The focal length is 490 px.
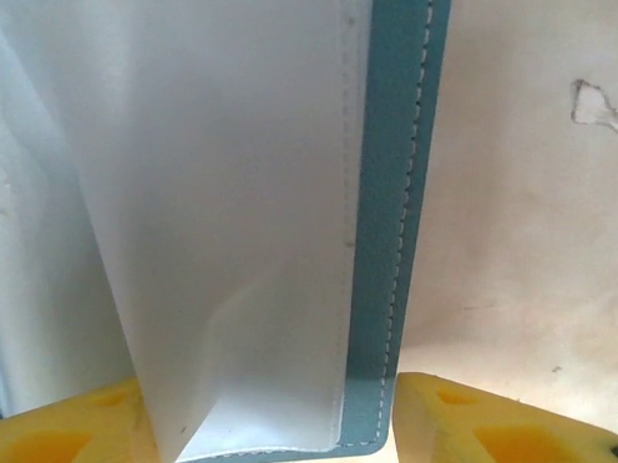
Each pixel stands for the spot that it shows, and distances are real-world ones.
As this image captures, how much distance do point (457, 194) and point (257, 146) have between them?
40 millimetres

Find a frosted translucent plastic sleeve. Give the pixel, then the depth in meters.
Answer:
[219,194], 0.083 meters

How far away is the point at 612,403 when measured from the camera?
0.126 m

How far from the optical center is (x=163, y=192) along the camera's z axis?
8.1 cm

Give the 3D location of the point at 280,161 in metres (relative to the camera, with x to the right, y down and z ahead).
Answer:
(-0.005, -0.012, 0.082)

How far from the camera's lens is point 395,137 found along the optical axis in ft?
0.285

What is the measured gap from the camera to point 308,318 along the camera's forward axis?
0.316ft

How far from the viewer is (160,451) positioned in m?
0.085

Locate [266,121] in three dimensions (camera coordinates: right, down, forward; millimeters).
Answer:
(-7, -18, 79)

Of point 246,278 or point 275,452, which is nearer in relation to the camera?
point 246,278

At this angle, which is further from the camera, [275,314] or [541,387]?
[541,387]

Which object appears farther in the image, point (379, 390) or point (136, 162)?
point (379, 390)

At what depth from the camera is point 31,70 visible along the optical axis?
0.236 ft

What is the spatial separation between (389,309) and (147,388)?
49 mm

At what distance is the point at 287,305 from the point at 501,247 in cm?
4.5

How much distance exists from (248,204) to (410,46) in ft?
0.124

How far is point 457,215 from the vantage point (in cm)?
9.7

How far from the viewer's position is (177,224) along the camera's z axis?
0.084 meters
